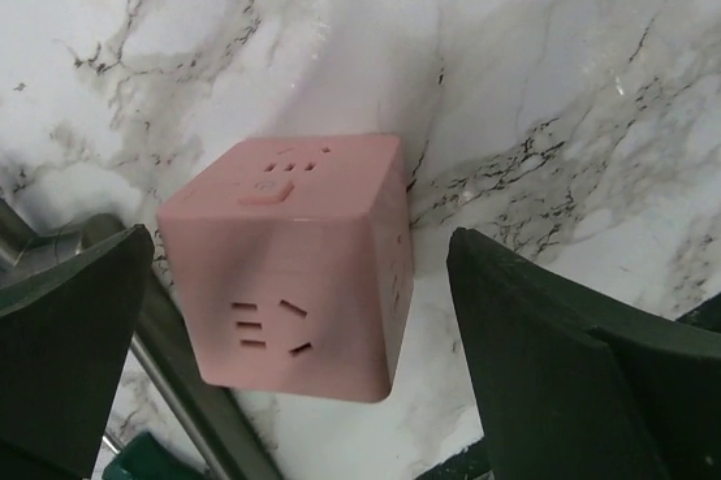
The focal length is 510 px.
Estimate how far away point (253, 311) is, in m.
0.137
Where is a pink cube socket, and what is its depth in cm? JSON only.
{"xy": [289, 251], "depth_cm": 12.6}
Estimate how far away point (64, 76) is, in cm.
19.7
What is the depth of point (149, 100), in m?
0.190
